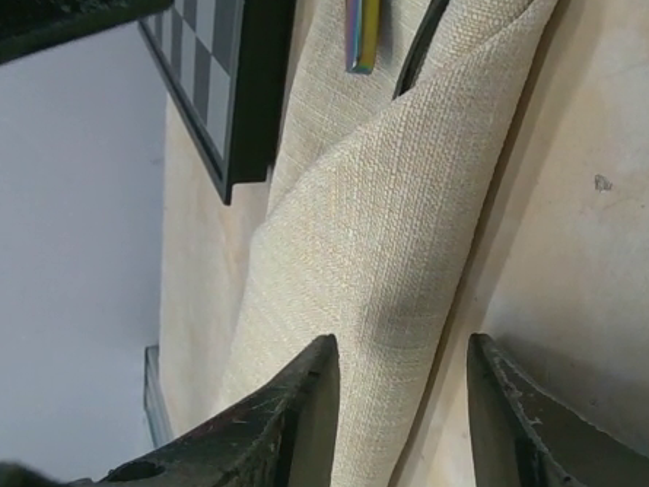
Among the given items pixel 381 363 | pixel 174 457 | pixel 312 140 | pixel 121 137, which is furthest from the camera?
pixel 121 137

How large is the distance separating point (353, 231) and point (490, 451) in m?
0.06

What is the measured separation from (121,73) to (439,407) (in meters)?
0.48

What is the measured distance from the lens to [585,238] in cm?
11.5

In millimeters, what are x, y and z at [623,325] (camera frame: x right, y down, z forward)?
(54, 15, 107)

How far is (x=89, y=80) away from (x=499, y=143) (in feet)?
1.64

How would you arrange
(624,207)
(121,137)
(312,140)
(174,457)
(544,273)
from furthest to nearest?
(121,137) → (312,140) → (544,273) → (624,207) → (174,457)

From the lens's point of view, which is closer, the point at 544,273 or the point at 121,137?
the point at 544,273

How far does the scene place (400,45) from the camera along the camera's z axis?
159 millimetres

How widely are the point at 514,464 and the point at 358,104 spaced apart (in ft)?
0.40

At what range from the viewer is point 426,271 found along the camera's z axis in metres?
0.14

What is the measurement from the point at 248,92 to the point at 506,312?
0.534 feet

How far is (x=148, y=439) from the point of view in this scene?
0.77 metres

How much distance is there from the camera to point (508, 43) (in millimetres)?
116

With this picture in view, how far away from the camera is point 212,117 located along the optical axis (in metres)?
0.30

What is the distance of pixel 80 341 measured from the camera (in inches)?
26.73

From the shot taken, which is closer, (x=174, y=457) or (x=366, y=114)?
(x=174, y=457)

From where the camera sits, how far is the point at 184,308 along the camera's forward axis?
50.3cm

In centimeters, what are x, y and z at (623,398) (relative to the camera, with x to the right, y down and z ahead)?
(5.4, 2.8, 10.7)

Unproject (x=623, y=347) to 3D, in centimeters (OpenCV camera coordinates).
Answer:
(5.4, 1.9, 10.7)

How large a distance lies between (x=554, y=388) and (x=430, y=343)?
1.50 inches

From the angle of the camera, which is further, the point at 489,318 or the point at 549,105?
the point at 489,318

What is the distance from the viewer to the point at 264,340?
0.21 metres
